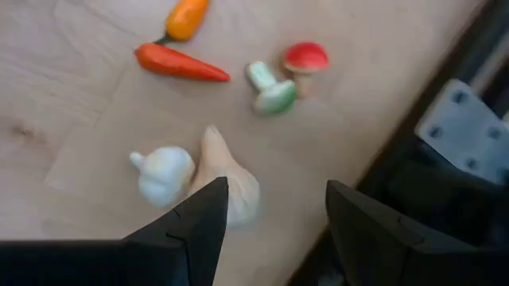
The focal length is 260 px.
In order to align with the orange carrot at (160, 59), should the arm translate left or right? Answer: left
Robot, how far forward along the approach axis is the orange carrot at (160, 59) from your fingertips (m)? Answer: about 0.053 m
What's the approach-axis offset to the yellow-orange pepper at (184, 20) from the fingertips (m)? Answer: about 0.059 m
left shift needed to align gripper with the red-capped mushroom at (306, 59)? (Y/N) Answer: N
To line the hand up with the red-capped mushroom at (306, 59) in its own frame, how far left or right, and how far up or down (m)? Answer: 0.019 m right / 0.050 m up
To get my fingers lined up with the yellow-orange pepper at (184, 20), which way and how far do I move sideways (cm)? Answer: 4.9 cm left
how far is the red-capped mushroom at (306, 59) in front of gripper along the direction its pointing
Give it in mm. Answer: about 62 mm
